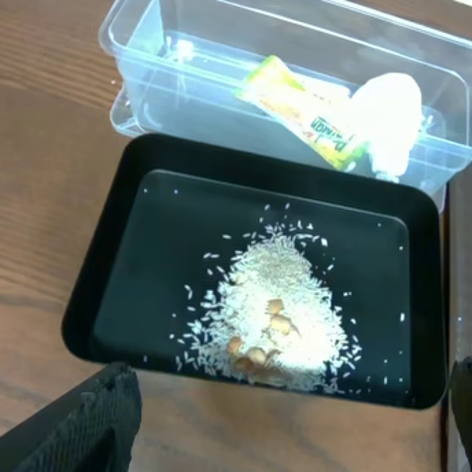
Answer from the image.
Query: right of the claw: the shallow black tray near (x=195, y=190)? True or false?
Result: false
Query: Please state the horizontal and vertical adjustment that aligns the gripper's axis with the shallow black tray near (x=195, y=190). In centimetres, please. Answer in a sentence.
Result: The gripper should go 8.5 centimetres left and 7.2 centimetres down.
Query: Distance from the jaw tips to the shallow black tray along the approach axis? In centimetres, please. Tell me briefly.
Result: The shallow black tray: 29.6 centimetres.
